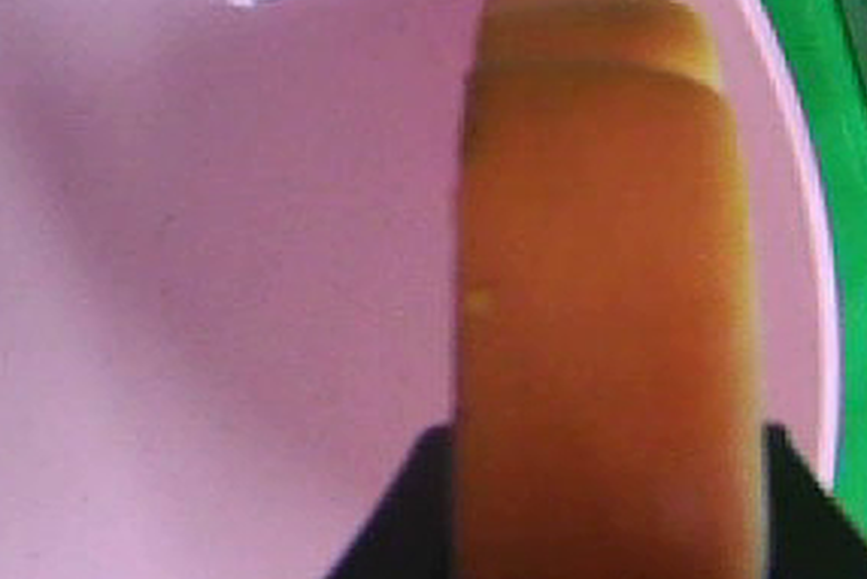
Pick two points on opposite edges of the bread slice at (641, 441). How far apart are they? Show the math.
Actual size ≈ 1.8 cm
Endpoints: (456, 441), (759, 441)
Size in pixels = 759 − 456 = 303 px
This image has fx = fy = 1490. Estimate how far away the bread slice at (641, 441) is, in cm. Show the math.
Depth = focal length × actual size / size in pixels = 1490 × 1.8 / 303 = 8.9 cm
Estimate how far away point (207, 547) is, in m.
0.193
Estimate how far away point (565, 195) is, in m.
0.087
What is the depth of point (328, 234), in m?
0.203
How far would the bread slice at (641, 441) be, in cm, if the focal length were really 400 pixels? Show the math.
Depth = focal length × actual size / size in pixels = 400 × 1.8 / 303 = 2.4 cm
